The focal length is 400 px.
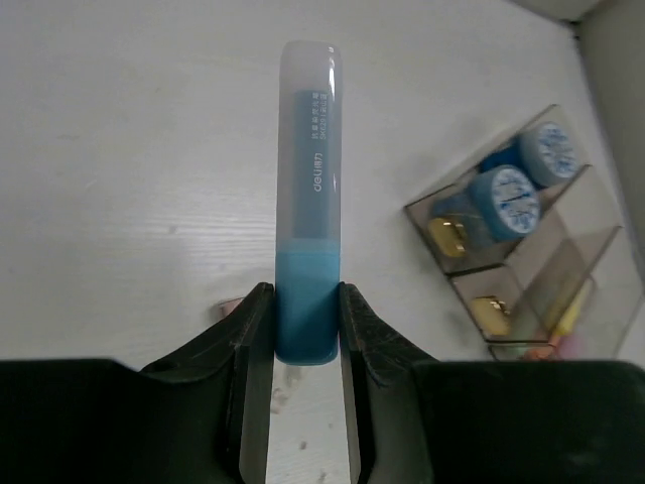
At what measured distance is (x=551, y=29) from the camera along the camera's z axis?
0.613m

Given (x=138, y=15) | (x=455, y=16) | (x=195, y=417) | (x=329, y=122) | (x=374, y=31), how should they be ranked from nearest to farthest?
(x=195, y=417) < (x=329, y=122) < (x=138, y=15) < (x=374, y=31) < (x=455, y=16)

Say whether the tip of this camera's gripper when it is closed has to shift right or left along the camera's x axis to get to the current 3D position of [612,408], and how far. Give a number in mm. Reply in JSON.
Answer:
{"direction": "right", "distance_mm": 29}

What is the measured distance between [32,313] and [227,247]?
0.384 ft

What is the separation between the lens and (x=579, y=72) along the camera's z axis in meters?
0.626

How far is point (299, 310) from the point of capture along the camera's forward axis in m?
0.135

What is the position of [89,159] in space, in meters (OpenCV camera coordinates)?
(-0.149, -0.055, 0.246)

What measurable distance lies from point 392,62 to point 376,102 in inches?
2.42

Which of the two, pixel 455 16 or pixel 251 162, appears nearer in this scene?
pixel 251 162

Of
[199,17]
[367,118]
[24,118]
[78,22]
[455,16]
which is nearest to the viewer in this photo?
[24,118]

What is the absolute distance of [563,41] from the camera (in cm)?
62.3

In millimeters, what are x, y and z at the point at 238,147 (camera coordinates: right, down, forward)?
(-66, -76, 299)

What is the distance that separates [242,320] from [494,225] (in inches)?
11.01

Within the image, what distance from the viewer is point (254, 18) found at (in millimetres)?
335

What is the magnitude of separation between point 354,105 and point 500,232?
174 mm

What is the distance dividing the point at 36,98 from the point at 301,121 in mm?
201

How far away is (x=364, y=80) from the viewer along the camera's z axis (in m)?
0.382

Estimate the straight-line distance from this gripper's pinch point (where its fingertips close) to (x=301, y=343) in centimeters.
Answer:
2.2

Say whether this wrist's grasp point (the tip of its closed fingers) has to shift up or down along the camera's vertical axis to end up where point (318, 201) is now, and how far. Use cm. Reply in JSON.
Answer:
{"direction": "up", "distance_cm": 3.3}

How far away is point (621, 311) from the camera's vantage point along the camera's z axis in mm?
437

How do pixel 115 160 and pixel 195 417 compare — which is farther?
pixel 115 160

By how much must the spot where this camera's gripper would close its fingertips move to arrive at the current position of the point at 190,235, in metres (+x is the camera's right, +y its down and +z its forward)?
(-0.085, -0.025, 0.117)

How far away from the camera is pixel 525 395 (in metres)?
0.032

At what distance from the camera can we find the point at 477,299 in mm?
345

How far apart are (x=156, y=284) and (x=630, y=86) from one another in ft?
2.518

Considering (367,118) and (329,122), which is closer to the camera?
(329,122)

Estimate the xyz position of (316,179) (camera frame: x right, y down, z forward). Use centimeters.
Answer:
(-0.3, -2.4, 14.0)
